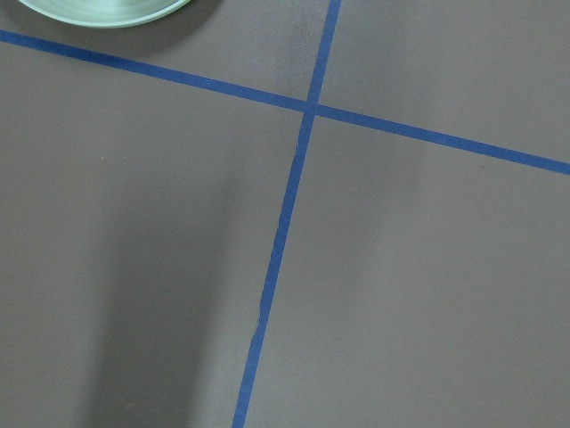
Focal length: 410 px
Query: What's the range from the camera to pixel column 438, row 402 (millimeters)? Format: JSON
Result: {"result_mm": 359}
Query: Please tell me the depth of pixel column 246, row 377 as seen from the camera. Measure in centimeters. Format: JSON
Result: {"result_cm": 35}
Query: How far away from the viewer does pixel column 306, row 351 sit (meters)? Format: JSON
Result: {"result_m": 0.36}
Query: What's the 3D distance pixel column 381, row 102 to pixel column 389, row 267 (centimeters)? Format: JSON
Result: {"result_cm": 15}
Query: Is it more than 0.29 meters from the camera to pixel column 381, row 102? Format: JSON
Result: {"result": true}
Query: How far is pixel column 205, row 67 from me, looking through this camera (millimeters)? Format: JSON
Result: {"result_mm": 365}
